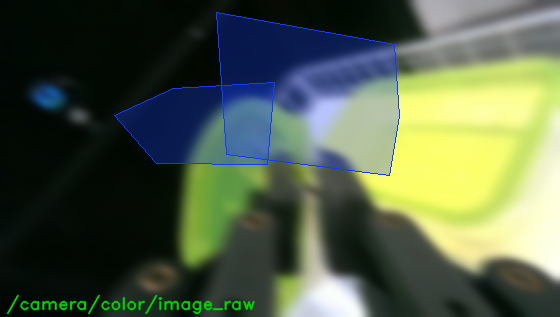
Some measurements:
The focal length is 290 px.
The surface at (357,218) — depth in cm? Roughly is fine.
8 centimeters
